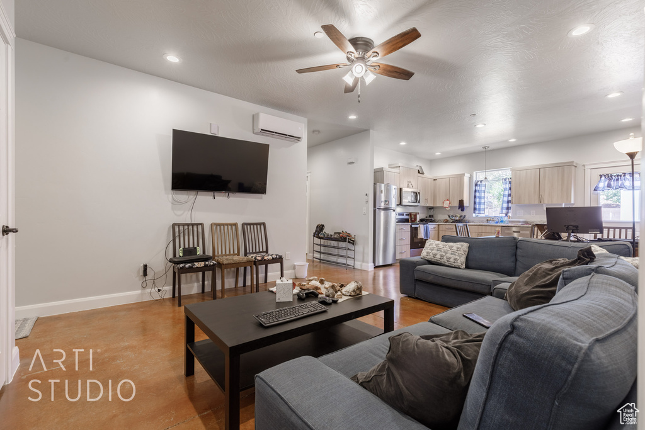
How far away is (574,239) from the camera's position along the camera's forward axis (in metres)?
4.17

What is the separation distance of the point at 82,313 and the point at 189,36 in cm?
305

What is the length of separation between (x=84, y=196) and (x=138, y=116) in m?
1.10

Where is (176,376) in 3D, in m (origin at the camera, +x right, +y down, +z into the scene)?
(-0.98, 1.08, 1.94)

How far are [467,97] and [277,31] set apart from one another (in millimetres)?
2828

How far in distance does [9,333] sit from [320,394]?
2.28 metres

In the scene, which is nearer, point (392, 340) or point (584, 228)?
point (392, 340)

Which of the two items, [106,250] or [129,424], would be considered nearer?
[129,424]

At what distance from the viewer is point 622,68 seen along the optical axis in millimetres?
3164

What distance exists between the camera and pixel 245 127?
4.30 m

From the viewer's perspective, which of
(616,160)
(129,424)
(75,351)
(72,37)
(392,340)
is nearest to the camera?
(392,340)

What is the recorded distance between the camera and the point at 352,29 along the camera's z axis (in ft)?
8.64

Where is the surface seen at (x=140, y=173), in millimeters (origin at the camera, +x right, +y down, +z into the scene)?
(-2198, -503, 3494)

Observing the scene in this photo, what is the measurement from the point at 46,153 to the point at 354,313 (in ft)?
11.4

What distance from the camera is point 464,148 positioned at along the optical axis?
7145mm

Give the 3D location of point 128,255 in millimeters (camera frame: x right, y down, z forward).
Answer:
(-2304, 487, 3438)

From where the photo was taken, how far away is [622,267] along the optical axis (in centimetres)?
155

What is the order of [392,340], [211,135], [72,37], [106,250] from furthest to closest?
[211,135] > [106,250] > [72,37] > [392,340]

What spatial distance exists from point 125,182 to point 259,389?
3348 millimetres

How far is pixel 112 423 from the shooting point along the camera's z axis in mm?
1509

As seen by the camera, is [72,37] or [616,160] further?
[616,160]

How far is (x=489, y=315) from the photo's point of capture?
1.98 meters

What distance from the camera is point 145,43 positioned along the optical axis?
9.39ft
